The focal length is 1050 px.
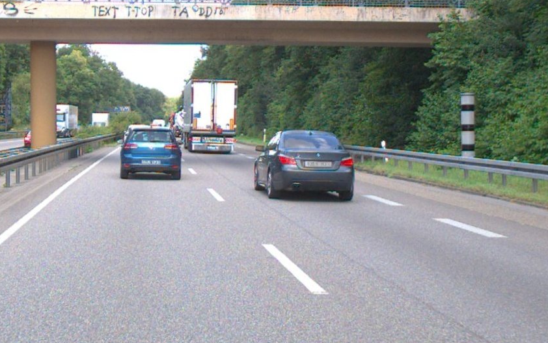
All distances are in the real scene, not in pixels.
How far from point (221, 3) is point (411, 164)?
1103 centimetres

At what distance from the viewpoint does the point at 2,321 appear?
792 cm

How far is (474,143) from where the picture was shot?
34.5 meters

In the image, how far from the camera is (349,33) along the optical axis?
1735 inches

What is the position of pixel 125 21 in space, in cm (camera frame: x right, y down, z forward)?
(-594, -571, 4152)

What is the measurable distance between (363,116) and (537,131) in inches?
1047

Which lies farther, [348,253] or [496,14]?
[496,14]

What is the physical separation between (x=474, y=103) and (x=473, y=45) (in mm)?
3185

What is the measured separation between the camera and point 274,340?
25.3ft

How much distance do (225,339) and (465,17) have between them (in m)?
36.4

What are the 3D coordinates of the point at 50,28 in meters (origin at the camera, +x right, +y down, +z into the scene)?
(-9.06, -5.54, 41.88)

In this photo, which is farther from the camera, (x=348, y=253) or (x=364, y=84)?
(x=364, y=84)

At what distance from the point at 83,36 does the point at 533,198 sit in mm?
23759

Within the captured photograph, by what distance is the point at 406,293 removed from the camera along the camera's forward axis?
10.1 m

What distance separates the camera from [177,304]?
900 centimetres

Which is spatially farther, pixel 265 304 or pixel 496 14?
pixel 496 14

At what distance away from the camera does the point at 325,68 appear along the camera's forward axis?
75.2m

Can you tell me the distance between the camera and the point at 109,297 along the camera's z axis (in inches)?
367

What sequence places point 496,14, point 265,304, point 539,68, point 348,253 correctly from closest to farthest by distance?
1. point 265,304
2. point 348,253
3. point 539,68
4. point 496,14

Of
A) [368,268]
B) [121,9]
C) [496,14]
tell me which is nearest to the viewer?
[368,268]

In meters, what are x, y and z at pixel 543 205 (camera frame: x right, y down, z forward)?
(5.53, 0.66, 22.59)

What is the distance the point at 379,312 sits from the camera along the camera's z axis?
9.11 meters

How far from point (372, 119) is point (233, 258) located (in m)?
40.9
